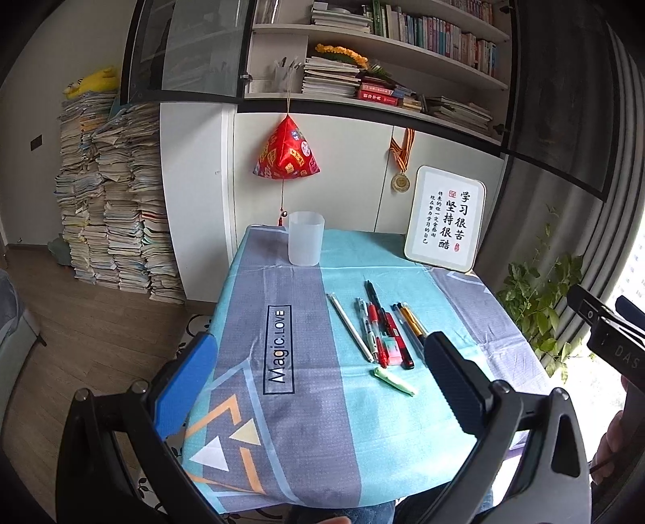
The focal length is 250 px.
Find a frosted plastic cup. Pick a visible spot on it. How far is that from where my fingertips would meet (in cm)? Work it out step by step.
Where the fingertips would meet: pixel (323, 327), depth ≈ 13.1 cm
Frosted plastic cup: pixel (310, 250), depth ≈ 49.3 cm
Forward = object depth − fingertip depth = 49.3 − 13.1 = 36.2 cm
Right of the fingertips ≈ -2.7 cm
Down from the fingertips ≈ -6.1 cm
Straight-line distance = √(forward² + right² + down²) = √(36.2² + (-2.7)² + (-6.1)²) = 36.8 cm
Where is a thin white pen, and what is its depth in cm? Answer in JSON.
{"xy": [332, 297], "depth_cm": 43.4}
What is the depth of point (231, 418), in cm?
23.1
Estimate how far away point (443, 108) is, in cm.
76.6
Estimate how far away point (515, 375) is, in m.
0.29
